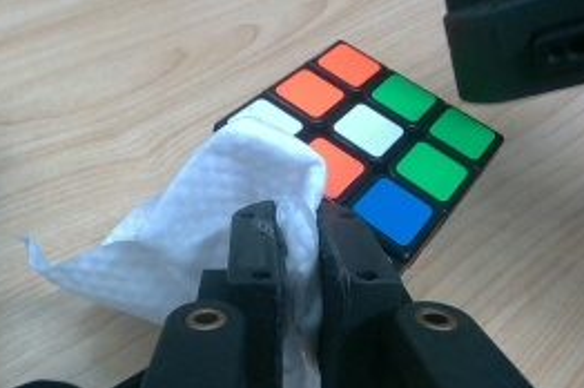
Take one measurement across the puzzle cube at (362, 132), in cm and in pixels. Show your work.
Actual size ≈ 5.5 cm
Opposite edges: (287, 76), (456, 204)
Apparent size = √((456 − 287)² + (204 − 76)²) = 212 px
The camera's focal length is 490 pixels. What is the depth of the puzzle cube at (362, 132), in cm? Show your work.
Distance from the camera = focal length × actual size ÷ apparent size = 490 × 5.5 ÷ 212 = 12.7 cm
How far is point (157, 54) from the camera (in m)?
0.218
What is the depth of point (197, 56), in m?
0.221
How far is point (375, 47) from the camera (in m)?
0.241
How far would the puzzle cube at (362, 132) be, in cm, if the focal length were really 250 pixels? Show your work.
Distance from the camera = focal length × actual size ÷ apparent size = 250 × 5.5 ÷ 212 = 6.5 cm
